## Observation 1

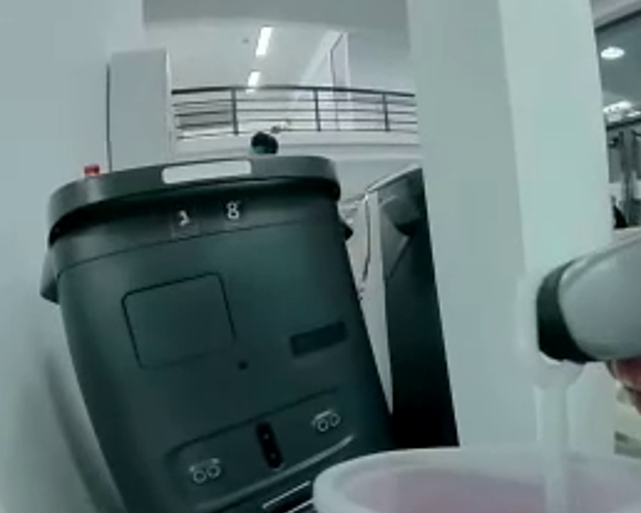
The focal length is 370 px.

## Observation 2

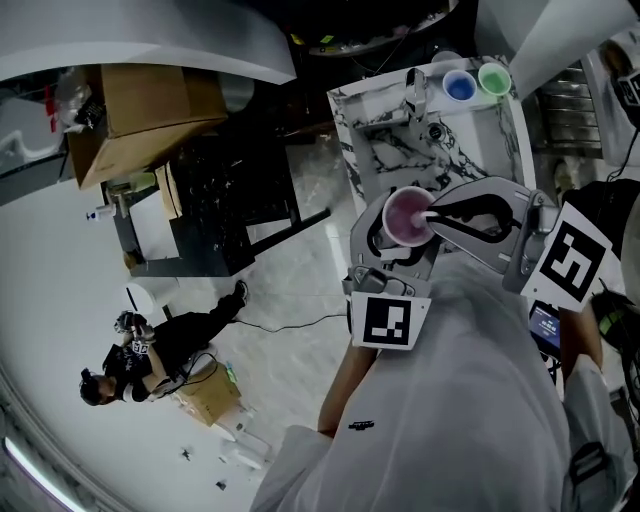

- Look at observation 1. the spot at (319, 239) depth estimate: 0.737 meters
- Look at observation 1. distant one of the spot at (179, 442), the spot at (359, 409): the spot at (359, 409)
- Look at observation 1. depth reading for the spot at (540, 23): 0.431 meters
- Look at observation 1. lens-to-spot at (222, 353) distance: 0.646 meters
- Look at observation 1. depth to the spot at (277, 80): 5.233 meters
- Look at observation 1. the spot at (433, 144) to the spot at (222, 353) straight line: 0.481 meters
